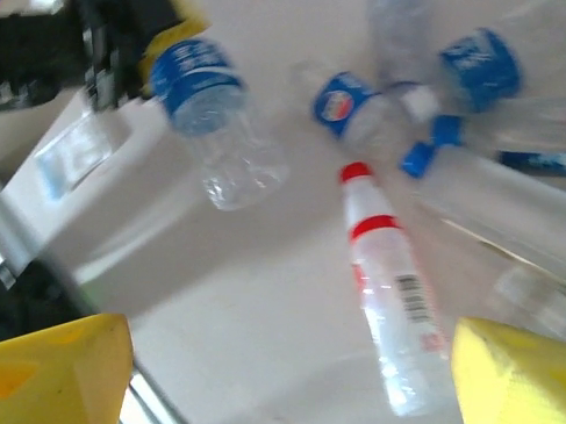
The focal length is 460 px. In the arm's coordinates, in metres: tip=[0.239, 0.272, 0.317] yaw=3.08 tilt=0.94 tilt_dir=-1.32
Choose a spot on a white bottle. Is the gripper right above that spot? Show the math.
White bottle: pixel (394, 290)
Spot straight below the gripper: (429, 363)
Offset right in the picture ~ -0.020 m
Offset up in the picture ~ 0.049 m
Picture right, in the arm's axes = (cos(yaw), sin(yaw)) = (cos(3.08), sin(3.08)) = (-0.998, 0.062)
Picture up, in the arm's axes = (-sin(yaw), cos(yaw)) = (-0.062, -0.998)
Move = offset right * picture right + offset up * picture up = -0.020 * (-0.998, 0.062) + 0.049 * (-0.062, -0.998) = (0.017, -0.050) m
Target = tip + move = (0.239, 0.272) + (0.017, -0.050) = (0.256, 0.222) m
Length of the move = sqrt(0.017**2 + (-0.050)**2) = 0.053 m
Lined up (within 0.02 m)? 0.053 >= 0.02, so no
